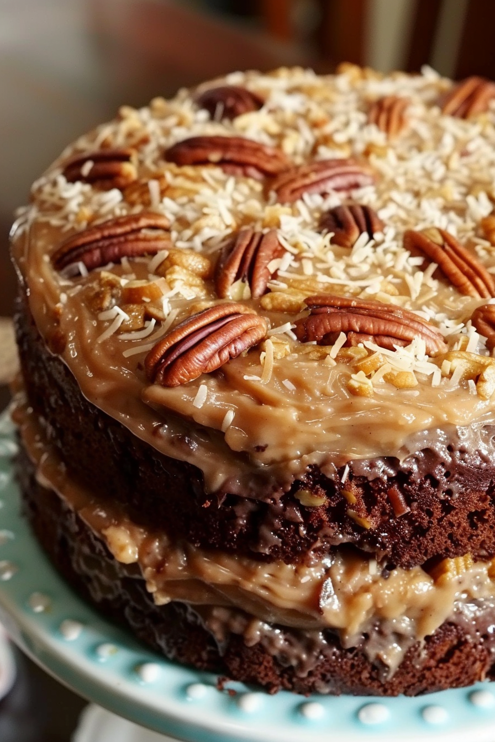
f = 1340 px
Input: Need the camera-distance difference: pixel (319, 172) minus pixel (201, 483).
Output: 0.069m more distance.
Input: Depth to the pecan half at (365, 323), please.
Output: That's 0.332m.
Input: In this picture, how far from the camera is pixel (237, 583)?
Output: Roughly 0.343m.
